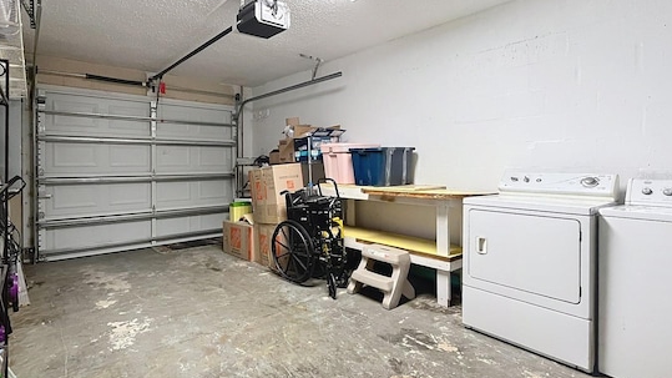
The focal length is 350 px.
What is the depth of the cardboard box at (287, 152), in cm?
471.1
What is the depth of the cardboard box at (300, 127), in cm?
468.0
